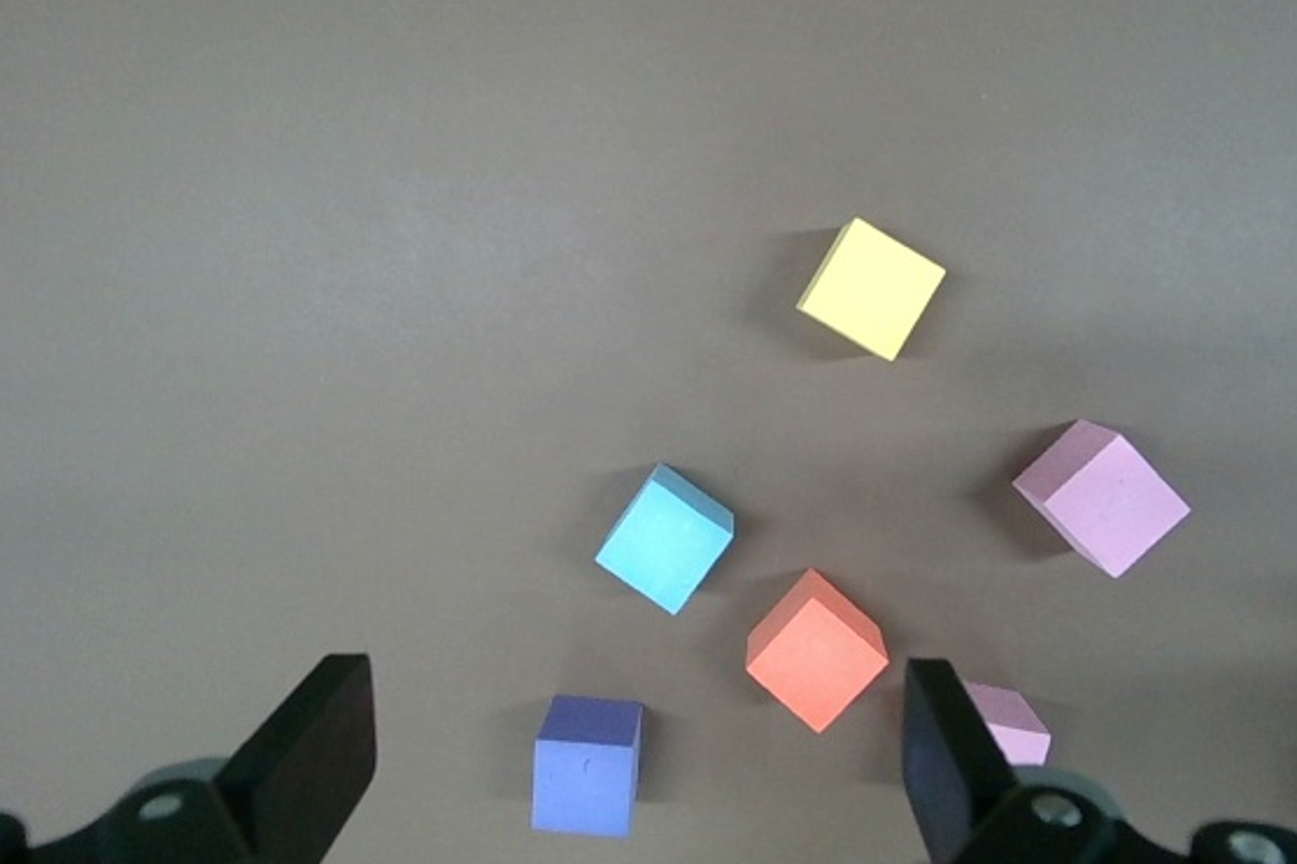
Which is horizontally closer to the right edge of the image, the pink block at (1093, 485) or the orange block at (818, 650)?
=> the pink block
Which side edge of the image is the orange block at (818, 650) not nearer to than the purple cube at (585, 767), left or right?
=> left
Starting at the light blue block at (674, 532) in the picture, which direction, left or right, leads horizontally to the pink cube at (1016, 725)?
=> right
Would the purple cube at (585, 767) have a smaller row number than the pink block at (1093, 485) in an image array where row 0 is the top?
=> no
